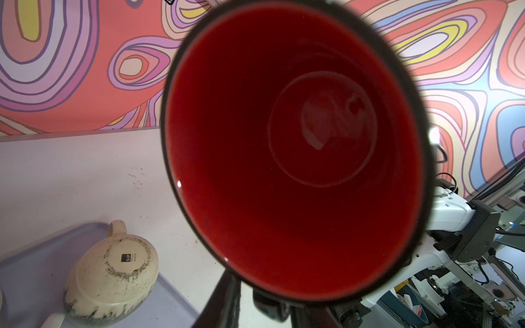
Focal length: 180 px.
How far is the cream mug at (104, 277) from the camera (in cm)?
22.3
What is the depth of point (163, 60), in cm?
57.5
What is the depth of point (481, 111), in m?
0.554
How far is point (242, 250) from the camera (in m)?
0.072
